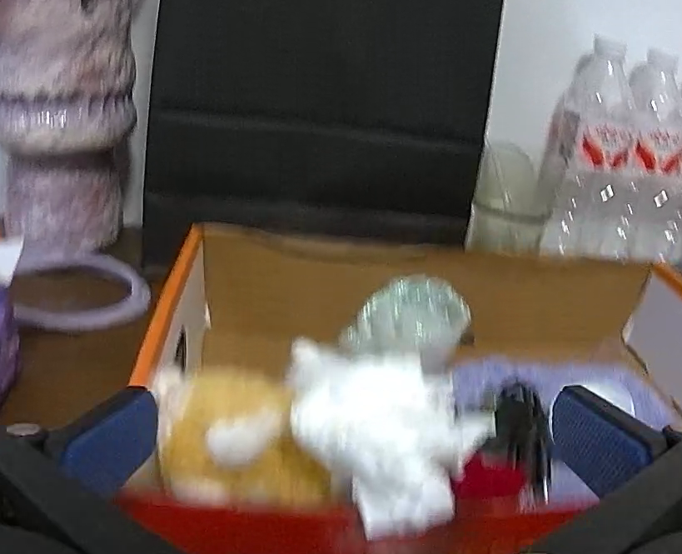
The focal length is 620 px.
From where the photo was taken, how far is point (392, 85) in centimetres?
43.2

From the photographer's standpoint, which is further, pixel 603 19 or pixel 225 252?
pixel 603 19

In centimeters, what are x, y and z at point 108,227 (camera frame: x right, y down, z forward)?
(-19.5, -4.0, 49.8)

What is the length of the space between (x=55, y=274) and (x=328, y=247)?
8.72 inches

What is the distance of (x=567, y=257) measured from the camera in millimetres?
399

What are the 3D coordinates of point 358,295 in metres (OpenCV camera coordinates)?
(0.011, 0.012, 0.399)

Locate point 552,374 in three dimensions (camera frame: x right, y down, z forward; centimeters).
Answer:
(11.8, 5.6, 33.3)

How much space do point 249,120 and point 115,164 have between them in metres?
0.137

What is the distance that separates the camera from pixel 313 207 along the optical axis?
18.36 inches

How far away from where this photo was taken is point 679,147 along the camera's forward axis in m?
0.523

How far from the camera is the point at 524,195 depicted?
22.11 inches

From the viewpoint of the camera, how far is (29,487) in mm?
75

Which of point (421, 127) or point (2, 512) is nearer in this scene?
point (2, 512)

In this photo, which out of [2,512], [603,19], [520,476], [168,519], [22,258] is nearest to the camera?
[2,512]

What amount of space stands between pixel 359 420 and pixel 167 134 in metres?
0.305

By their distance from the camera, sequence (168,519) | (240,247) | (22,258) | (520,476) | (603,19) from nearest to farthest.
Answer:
(168,519)
(520,476)
(240,247)
(22,258)
(603,19)

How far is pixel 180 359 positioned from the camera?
0.302 m

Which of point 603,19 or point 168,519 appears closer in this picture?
point 168,519

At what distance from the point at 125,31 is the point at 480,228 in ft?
1.143

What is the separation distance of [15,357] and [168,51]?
0.764ft

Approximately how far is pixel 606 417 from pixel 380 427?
0.094 m

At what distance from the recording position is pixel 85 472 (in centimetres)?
10.4

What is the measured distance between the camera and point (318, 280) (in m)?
0.395
